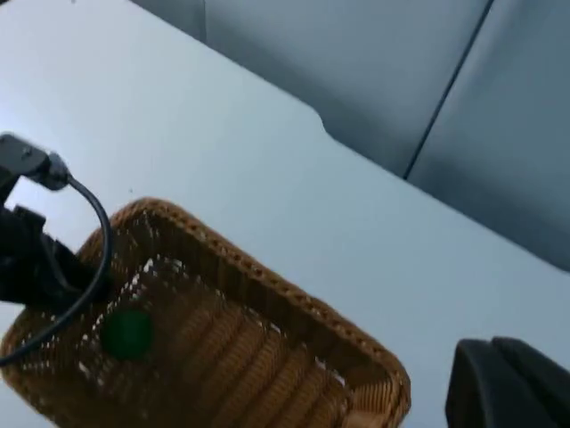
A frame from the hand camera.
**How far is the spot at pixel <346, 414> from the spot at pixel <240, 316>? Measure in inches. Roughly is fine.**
6 inches.

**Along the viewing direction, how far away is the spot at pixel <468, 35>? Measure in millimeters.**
588 millimeters.

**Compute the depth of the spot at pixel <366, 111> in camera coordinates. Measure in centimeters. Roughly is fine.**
76 centimeters.

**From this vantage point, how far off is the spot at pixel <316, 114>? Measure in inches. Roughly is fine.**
30 inches.

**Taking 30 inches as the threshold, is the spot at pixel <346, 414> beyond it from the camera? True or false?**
False.

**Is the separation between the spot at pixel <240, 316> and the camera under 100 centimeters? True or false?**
True.

